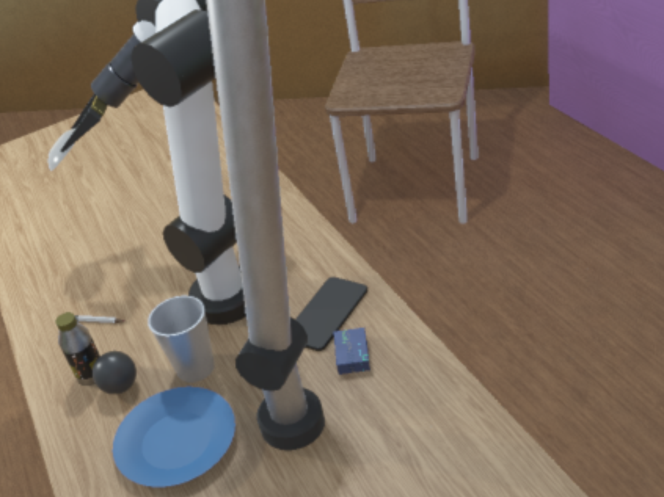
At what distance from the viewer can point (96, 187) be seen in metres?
1.811

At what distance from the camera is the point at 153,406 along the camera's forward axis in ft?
4.175

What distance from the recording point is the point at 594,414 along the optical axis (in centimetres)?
227.4

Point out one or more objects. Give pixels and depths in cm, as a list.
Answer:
- plate [173,436]: 123.3 cm
- box [352,351]: 128.6 cm
- phone [330,311]: 138.3 cm

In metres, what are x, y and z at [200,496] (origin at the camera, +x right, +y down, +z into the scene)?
(-0.176, 0.331, 1.150)

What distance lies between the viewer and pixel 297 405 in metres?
1.164

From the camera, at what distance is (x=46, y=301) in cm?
153.2

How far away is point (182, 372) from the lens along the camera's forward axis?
130.2cm

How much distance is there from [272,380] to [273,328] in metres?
0.080

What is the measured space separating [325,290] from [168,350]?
0.288m

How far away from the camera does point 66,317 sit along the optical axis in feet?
4.241

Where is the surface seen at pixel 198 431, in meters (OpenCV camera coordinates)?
(-0.191, 0.263, 1.233)

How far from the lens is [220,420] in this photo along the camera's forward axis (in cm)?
123.3
